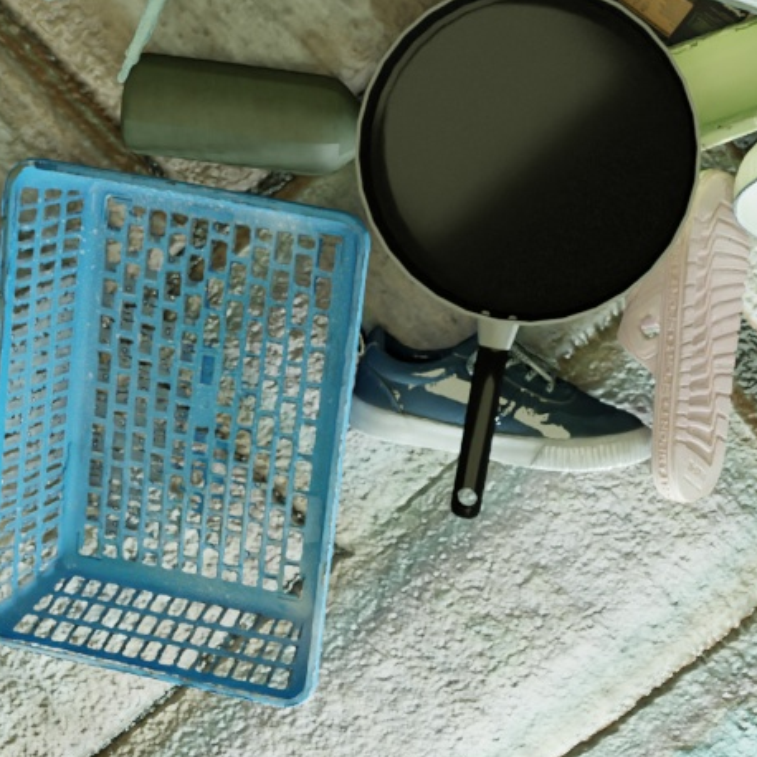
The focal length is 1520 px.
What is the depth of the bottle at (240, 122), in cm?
106.4
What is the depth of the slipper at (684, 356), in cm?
109.3
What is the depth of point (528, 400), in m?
1.065
